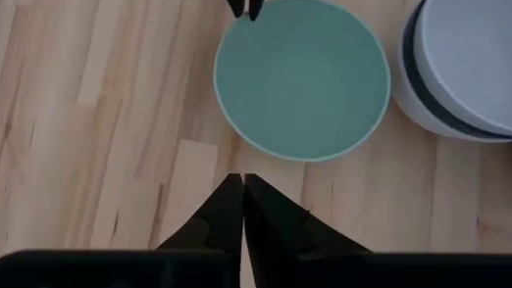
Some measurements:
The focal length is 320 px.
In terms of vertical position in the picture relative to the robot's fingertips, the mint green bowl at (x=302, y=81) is further up.
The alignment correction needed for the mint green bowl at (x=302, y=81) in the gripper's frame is 0.071 metres right and 0.000 metres up.
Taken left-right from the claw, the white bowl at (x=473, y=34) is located 0.206 metres right.
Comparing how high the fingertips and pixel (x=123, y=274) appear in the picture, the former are higher.
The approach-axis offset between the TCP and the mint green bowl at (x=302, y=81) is 0.217 metres.
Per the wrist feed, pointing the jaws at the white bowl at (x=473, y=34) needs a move up.
